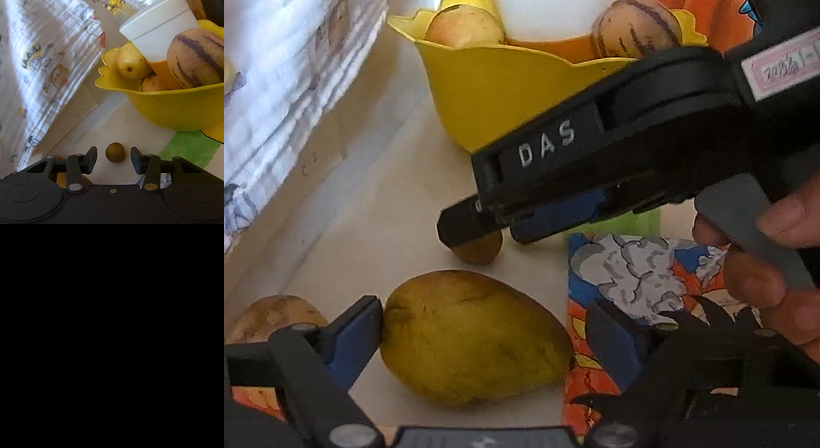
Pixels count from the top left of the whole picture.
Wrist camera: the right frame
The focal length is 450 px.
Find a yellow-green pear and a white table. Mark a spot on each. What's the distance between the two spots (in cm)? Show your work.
Yellow-green pear: pixel (475, 336), depth ≈ 14.1 cm
White table: pixel (373, 212), depth ≈ 27.3 cm
Offset across the image ≈ 7.5 cm
Depth offset = 27.3 − 14.1 = 13.2 cm
Total distance = √(offset across the image² + depth offset²) = √(7.5² + 13.2²) = 15.2 cm
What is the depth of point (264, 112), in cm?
15.9
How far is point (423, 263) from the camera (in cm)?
23.8
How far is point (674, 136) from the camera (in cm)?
11.4
